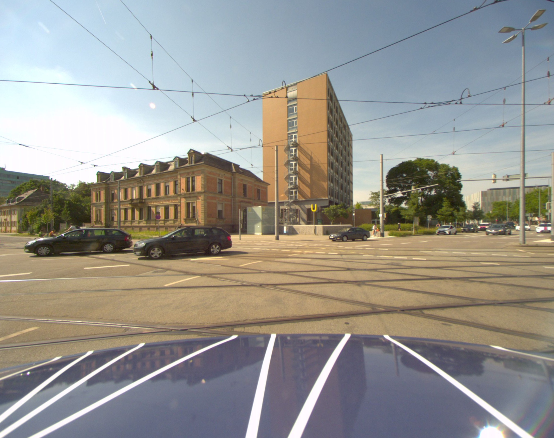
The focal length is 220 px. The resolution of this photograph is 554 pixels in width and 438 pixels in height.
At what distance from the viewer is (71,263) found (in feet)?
31.4

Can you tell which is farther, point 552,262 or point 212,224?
point 212,224

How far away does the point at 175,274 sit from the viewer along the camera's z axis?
7.41 metres

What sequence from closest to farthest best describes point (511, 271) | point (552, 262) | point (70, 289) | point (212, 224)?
point (70, 289), point (511, 271), point (552, 262), point (212, 224)

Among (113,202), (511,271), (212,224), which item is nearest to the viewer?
(511,271)

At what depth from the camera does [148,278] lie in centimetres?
693

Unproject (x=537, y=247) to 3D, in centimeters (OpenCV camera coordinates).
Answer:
(1607, 176, 1378)

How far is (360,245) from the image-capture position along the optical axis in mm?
17587

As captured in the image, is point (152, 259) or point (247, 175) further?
point (247, 175)

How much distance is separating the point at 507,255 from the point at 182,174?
3796 centimetres

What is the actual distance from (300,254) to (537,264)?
9546 millimetres

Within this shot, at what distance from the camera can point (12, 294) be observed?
5.32 metres

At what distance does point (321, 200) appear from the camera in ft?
178

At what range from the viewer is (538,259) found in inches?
387

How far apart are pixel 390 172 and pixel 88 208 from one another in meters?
85.1

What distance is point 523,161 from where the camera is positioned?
1474 centimetres

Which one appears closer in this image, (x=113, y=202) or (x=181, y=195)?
(x=181, y=195)

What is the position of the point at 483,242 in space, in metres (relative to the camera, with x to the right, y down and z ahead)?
(17.12, 2.01, 18.47)

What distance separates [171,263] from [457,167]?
232ft

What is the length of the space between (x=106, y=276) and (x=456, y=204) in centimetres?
7326

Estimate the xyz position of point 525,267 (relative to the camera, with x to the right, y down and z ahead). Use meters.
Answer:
(9.20, 1.80, 8.21)

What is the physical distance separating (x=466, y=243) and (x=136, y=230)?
4615 centimetres

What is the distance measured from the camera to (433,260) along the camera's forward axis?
978 centimetres
